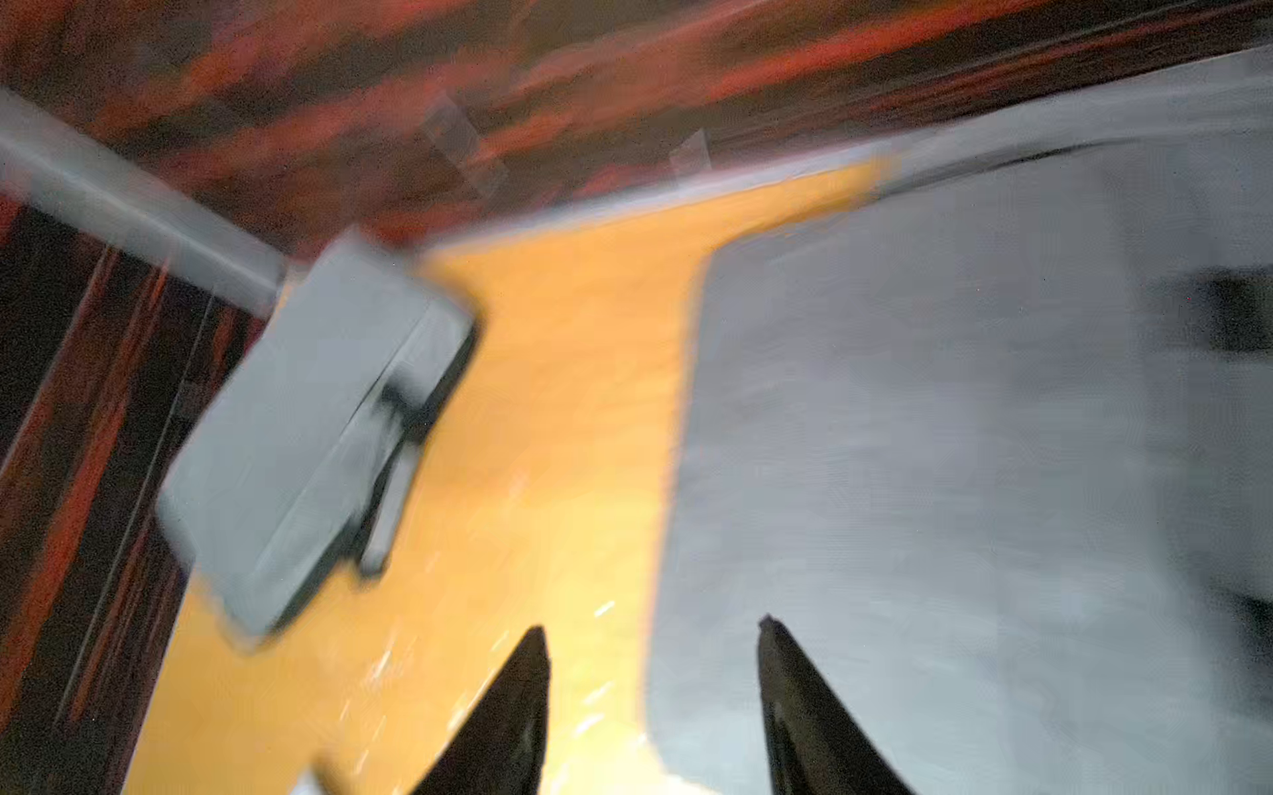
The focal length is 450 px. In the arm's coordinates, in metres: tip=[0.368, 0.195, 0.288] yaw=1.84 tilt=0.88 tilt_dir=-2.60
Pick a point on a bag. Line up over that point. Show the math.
Bag: pixel (930, 448)
Spot straight below the gripper: (748, 603)
Error right in the picture: about 0.123 m
Error up in the picture: about 0.088 m
Picture right, in the arm's axes = (cos(yaw), sin(yaw)) = (cos(1.84), sin(1.84)) = (-0.266, 0.964)
Picture up, in the arm's axes = (-sin(yaw), cos(yaw)) = (-0.964, -0.266)
Move = error right * picture right + error up * picture up = 0.123 * (-0.266, 0.964) + 0.088 * (-0.964, -0.266) = (-0.118, 0.095) m
New position = tip + move = (0.368, 0.195) + (-0.118, 0.095) = (0.250, 0.290) m
Distance to move = sqrt((-0.118)^2 + 0.095^2) = 0.151 m
Lined up before the move (within 0.02 m)? 0.151 >= 0.02, so no
